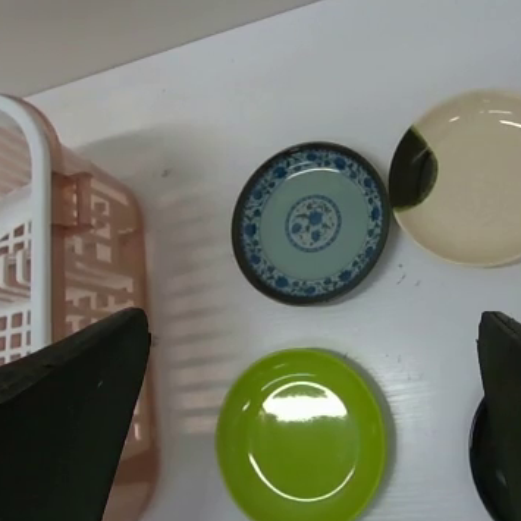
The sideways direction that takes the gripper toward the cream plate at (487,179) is right.
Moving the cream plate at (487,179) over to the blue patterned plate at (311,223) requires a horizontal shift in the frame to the left.
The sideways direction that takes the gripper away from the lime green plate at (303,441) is right.
